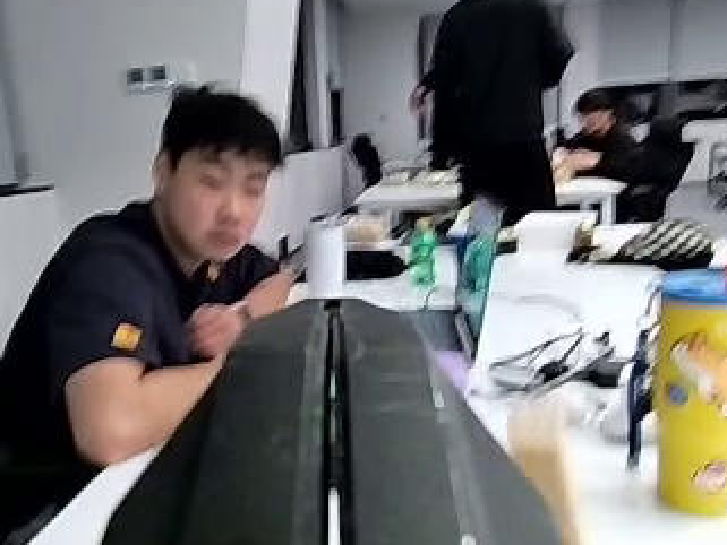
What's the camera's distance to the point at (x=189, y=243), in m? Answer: 1.049 meters
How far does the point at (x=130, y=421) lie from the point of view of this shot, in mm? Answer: 771 millimeters
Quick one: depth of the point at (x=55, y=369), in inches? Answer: 32.4 inches
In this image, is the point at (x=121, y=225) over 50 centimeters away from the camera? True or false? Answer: true
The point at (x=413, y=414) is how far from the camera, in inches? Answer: 2.7 inches
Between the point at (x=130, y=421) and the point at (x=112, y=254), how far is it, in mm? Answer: 264 millimeters
